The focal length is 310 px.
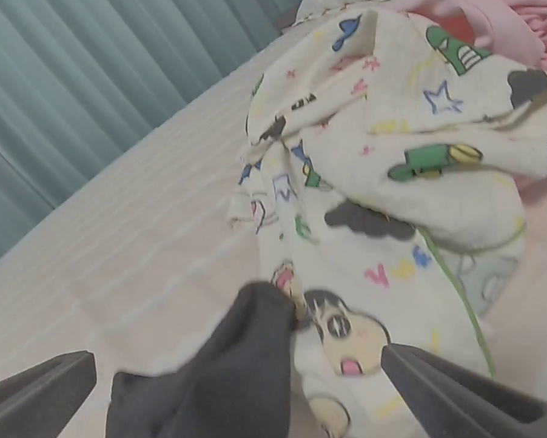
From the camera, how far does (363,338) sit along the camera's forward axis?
0.412ft

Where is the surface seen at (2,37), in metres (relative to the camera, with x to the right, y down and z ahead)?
(-1.090, -0.738, 0.865)

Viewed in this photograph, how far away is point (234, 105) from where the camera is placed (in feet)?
2.052

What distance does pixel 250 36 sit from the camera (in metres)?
1.310

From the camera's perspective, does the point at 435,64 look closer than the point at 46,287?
Yes

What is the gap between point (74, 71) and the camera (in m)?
1.058

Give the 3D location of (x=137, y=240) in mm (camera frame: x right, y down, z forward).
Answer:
(-177, 30, 387)

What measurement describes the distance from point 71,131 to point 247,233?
4.215 ft

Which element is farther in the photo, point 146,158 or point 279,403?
point 146,158

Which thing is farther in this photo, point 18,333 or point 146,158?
point 146,158

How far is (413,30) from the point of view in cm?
15.1

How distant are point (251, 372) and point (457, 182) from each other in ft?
0.398

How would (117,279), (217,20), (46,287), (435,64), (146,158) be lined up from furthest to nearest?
1. (217,20)
2. (146,158)
3. (46,287)
4. (117,279)
5. (435,64)

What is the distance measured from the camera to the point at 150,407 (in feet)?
0.501

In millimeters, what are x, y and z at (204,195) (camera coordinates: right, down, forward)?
(-84, -29, 379)

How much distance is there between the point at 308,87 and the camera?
215mm

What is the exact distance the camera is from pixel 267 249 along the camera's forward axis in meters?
0.224

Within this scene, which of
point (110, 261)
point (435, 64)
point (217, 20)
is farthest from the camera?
point (217, 20)

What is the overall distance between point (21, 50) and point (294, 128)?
1397mm

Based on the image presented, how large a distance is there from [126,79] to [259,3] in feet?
2.315

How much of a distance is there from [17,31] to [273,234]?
4.721ft

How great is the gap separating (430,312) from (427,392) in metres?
0.050

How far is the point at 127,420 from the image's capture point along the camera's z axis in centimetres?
15.5
